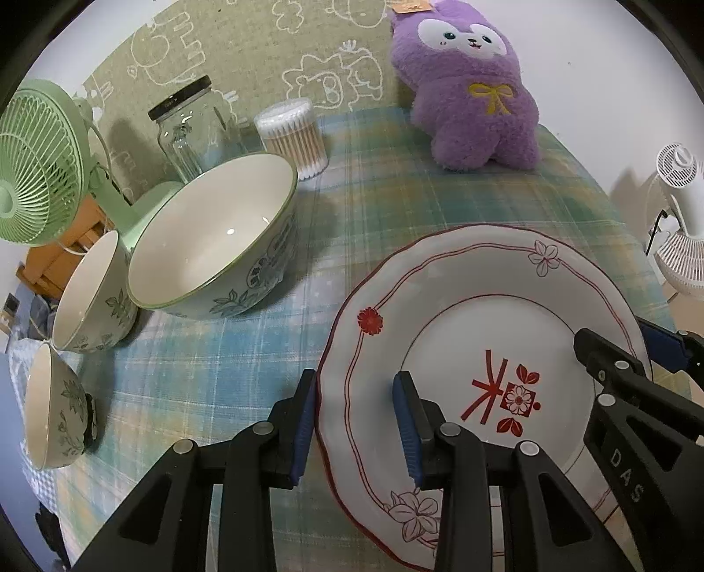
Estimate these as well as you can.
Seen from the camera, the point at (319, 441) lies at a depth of 0.099 metres.
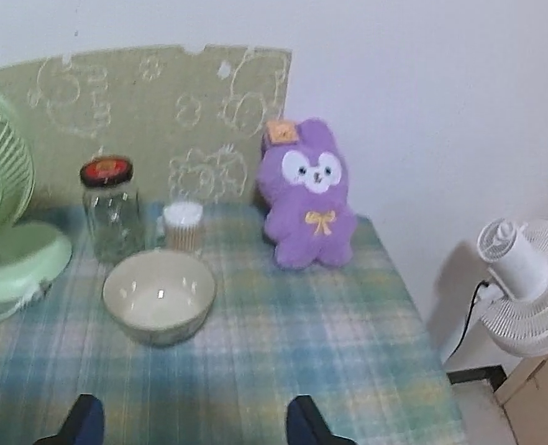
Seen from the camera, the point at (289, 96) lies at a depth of 0.569 metres.
